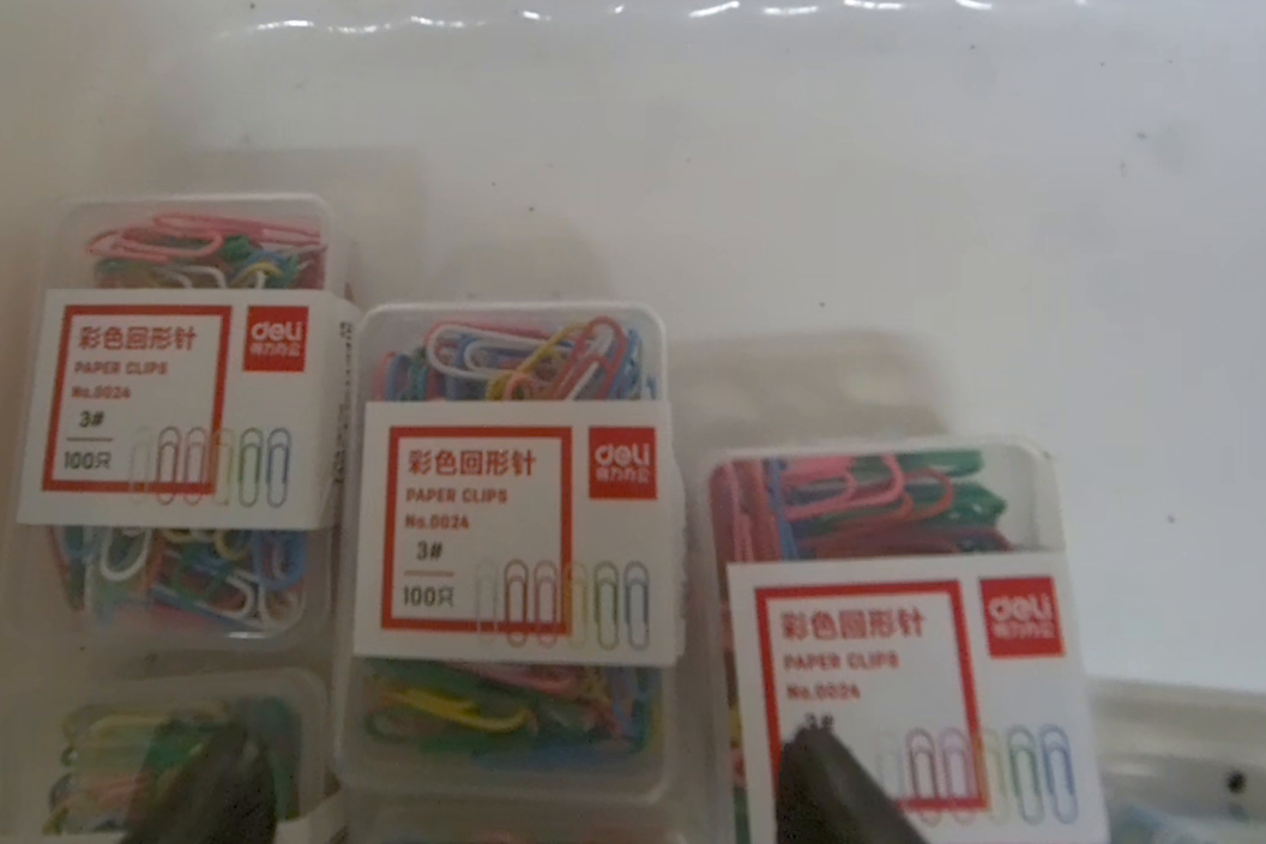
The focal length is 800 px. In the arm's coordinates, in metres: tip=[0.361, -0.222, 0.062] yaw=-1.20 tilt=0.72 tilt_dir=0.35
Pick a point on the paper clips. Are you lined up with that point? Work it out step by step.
Paper clips: pixel (508, 549)
Going straight down, the gripper lands at: (526, 731)
Error right in the image: about -0.003 m
Error up in the image: about 0.024 m
Image right, in the arm's axes = (cos(yaw), sin(yaw)) = (cos(-1.20), sin(-1.20)) = (0.362, -0.932)
Image up, in the arm's axes = (-sin(yaw), cos(yaw)) = (0.932, 0.362)
Move = error right * image right + error up * image up = -0.003 * (0.362, -0.932) + 0.024 * (0.932, 0.362) = (0.021, 0.011) m
Target = tip + move = (0.361, -0.222) + (0.021, 0.011) = (0.382, -0.211) m
Length of the move = sqrt(0.021^2 + 0.011^2) = 0.024 m
Lined up (within 0.02 m)? 0.024 >= 0.02, so no
